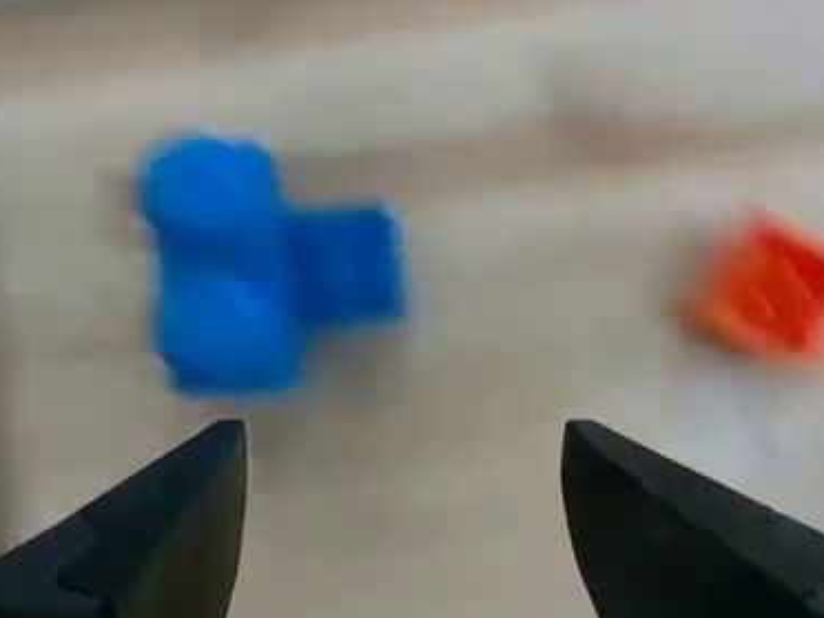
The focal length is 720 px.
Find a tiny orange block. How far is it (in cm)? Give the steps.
Location: (769, 291)
Opposite edges: (740, 353), (806, 233)
Size in the image = sqrt((806 - 740)^2 + (353 - 233)^2) = 137 px
Physical size: about 3.7 cm
Depth = focal length * physical size / size in the image = 720 * 3.7 / 137 = 19.4 cm
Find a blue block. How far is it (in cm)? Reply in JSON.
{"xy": [253, 260], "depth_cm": 16.9}
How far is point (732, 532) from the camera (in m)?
0.07
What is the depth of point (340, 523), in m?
0.22
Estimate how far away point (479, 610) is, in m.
0.21
